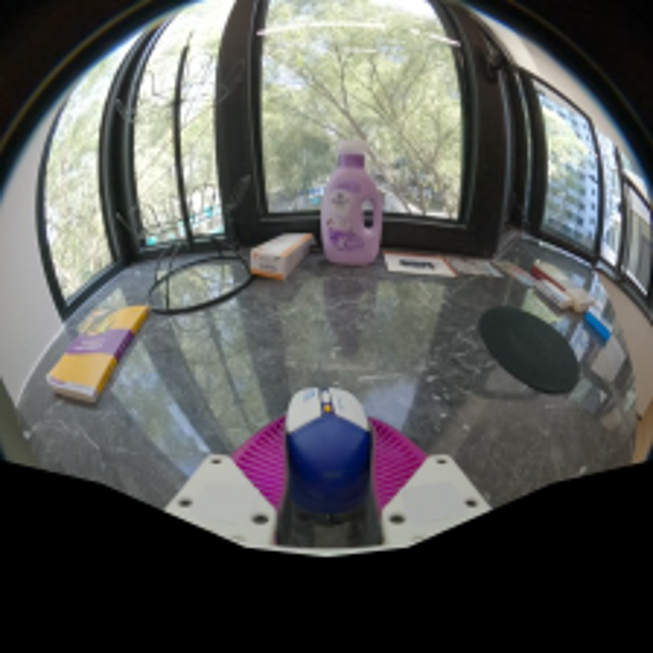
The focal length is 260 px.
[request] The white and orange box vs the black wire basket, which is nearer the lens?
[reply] The white and orange box.
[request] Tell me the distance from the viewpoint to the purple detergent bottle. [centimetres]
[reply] Approx. 50.4 cm.
